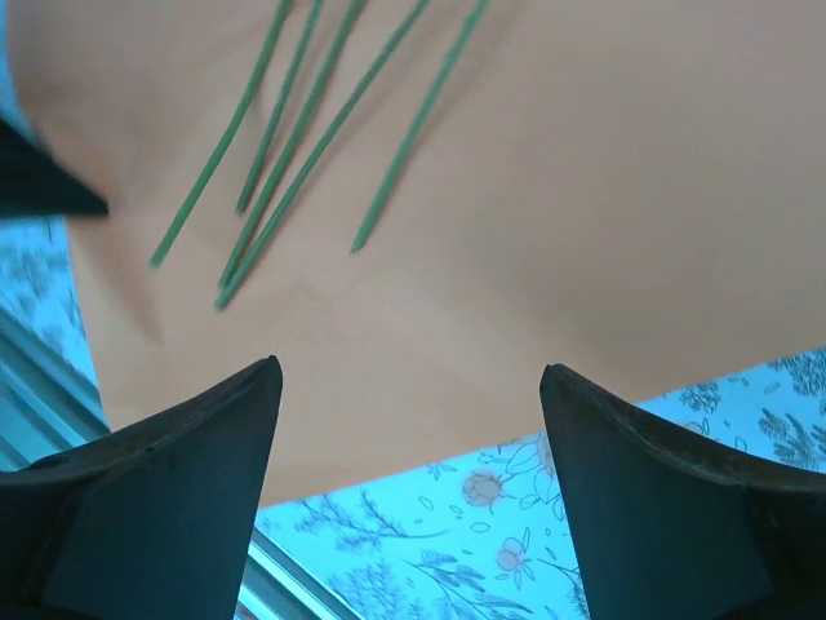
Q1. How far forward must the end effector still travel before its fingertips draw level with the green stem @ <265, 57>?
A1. 22.6 centimetres

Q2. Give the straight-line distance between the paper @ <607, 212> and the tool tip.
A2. 16.1 centimetres

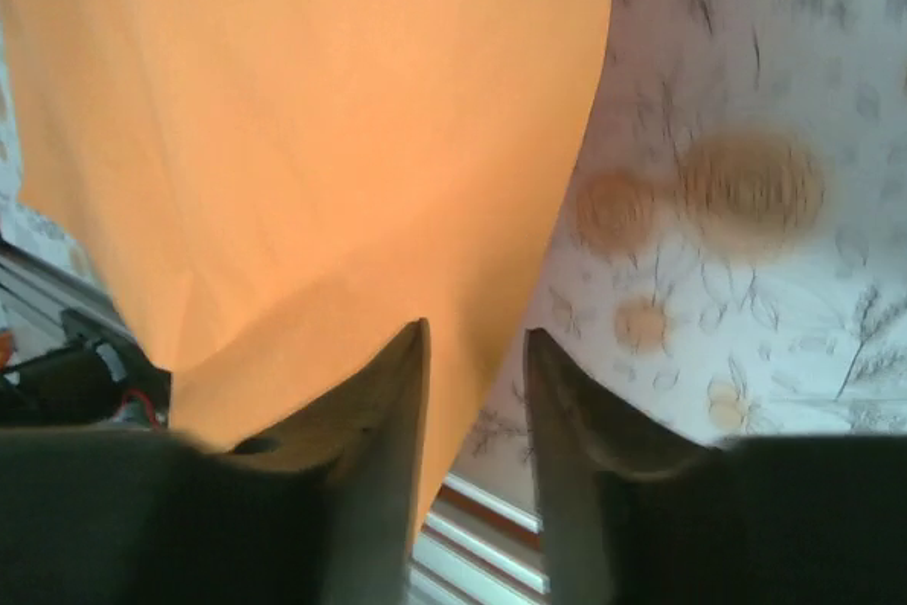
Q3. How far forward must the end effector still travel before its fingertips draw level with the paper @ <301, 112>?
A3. 11.3 centimetres

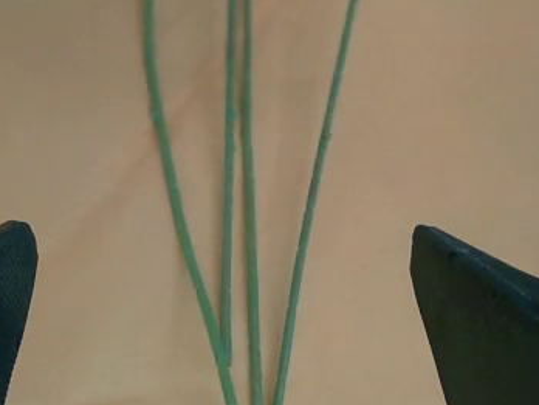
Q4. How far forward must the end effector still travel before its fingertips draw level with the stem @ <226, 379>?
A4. 3.4 centimetres

